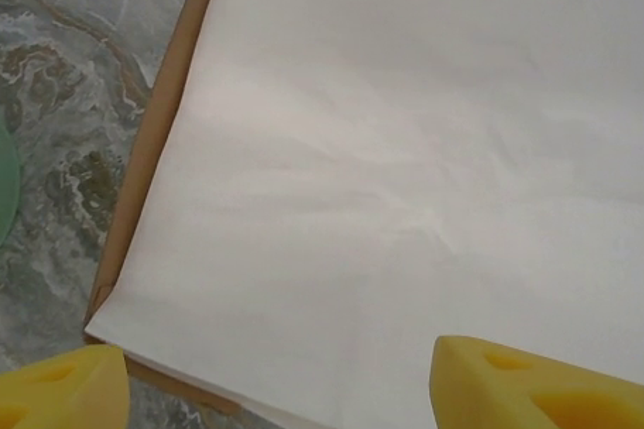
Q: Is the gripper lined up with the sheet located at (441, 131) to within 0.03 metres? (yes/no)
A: No
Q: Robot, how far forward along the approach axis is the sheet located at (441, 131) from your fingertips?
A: 0.125 metres
